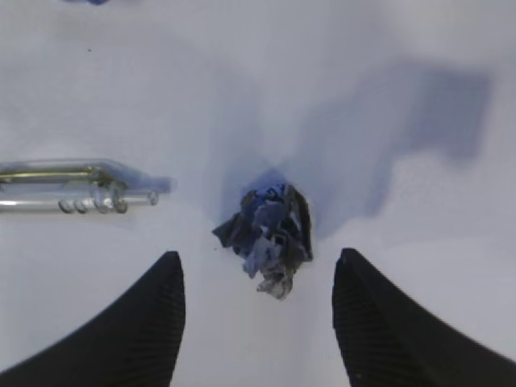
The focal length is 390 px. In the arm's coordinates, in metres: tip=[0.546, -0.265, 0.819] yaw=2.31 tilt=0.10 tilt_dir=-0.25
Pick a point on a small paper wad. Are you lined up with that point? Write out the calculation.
Small paper wad: pixel (268, 237)
Where the gripper would land: (255, 261)
Offset right in the picture ≈ 0.003 m
Offset up in the picture ≈ 0.007 m
Picture right, in the arm's axes = (cos(yaw), sin(yaw)) = (cos(2.31), sin(2.31)) = (-0.674, 0.739)
Picture up, in the arm's axes = (-sin(yaw), cos(yaw)) = (-0.739, -0.674)
Move = offset right × picture right + offset up × picture up = 0.003 × (-0.674, 0.739) + 0.007 × (-0.739, -0.674) = (-0.007, -0.003) m
Goal = tip + move = (0.546, -0.265) + (-0.007, -0.003) = (0.539, -0.268) m
Distance to move = √((-0.007)² + (-0.003)²) = 0.008 m
Lined up (within 0.02 m)? 0.008 < 0.02, so yes
